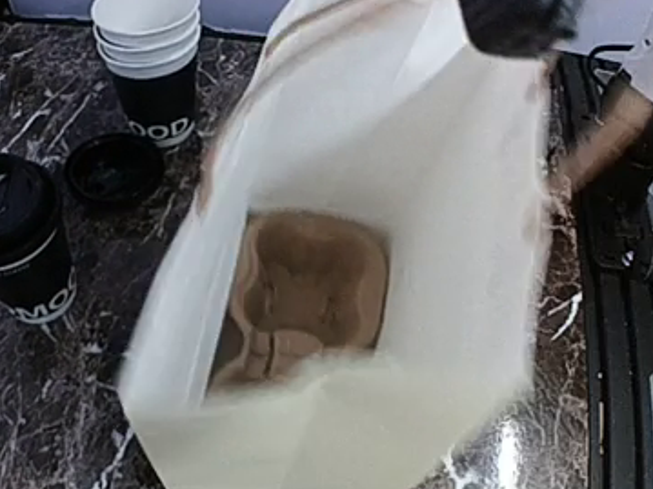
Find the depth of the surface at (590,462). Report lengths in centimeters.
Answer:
41.9 cm
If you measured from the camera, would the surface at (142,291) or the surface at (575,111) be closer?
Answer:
the surface at (142,291)
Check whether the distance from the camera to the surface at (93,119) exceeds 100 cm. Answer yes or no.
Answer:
no
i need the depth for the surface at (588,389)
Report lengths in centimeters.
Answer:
45.5 cm
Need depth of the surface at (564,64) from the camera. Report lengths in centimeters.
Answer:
68.7 cm
